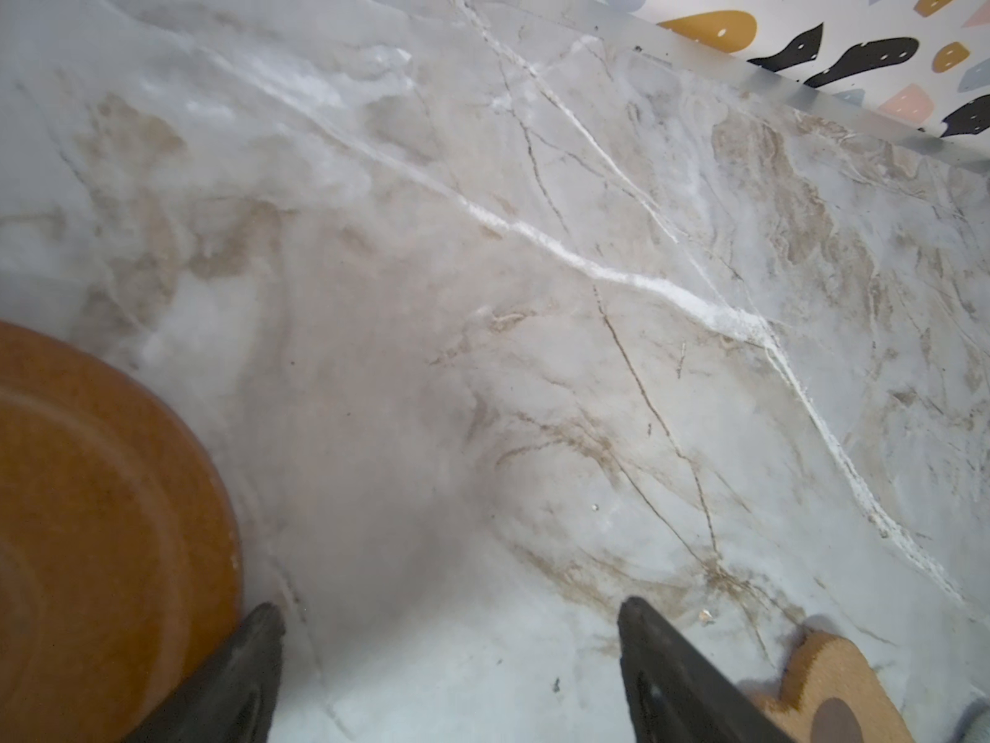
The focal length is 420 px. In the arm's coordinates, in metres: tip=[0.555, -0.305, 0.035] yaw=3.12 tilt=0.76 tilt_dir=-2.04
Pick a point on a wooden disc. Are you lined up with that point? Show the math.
Wooden disc: pixel (53, 581)
Spot straight below the gripper: (425, 603)
Error right in the image ≈ -0.075 m
Error up in the image ≈ 0.012 m
Image right, in the arm's axes = (cos(yaw), sin(yaw)) = (cos(3.12), sin(3.12)) = (-1.000, 0.022)
Image up, in the arm's axes = (-sin(yaw), cos(yaw)) = (-0.022, -1.000)
Move = error right × image right + error up × image up = -0.075 × (-1.000, 0.022) + 0.012 × (-0.022, -1.000) = (0.075, -0.014) m
Goal = tip + move = (0.555, -0.305) + (0.075, -0.014) = (0.630, -0.319) m
Distance to move = √(0.075² + (-0.014)²) = 0.076 m
Lined up (within 0.02 m)? 0.076 ≥ 0.02, so no
